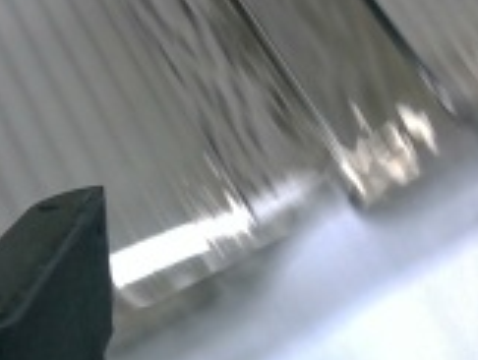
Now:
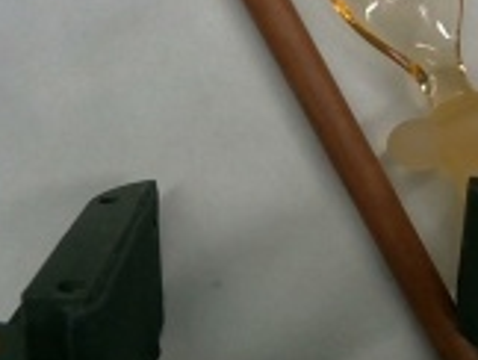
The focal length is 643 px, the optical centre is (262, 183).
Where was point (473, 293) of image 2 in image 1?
on the gripper
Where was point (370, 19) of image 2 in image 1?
out of view
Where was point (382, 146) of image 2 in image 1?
out of view
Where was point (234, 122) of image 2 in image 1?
out of view
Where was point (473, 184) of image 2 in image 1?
on the gripper
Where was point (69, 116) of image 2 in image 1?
out of view
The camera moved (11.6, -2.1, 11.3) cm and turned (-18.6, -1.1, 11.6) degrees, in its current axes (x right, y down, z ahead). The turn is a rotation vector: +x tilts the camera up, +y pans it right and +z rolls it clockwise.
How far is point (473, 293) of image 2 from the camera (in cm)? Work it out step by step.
In image 1: it moves with the camera, so can't triangulate
Depth ~ 9.1 cm
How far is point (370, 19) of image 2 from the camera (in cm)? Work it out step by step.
In image 1: out of view, so can't triangulate
Depth ~ 11.8 cm
